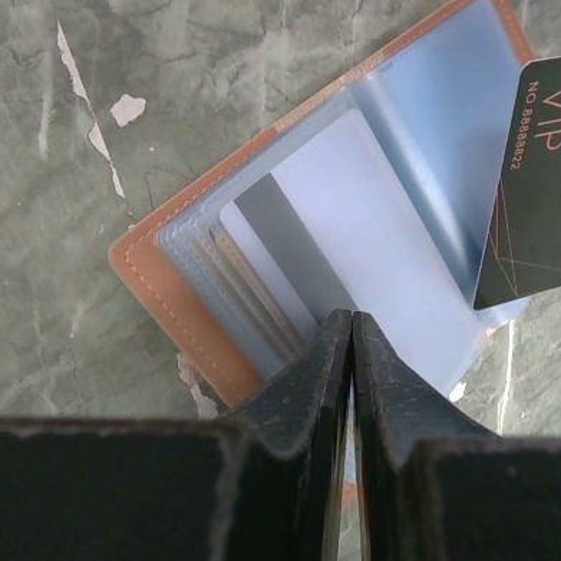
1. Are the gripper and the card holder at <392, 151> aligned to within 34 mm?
Yes
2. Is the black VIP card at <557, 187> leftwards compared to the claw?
No
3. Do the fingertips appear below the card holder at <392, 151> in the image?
Yes
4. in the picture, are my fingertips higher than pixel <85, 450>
Yes
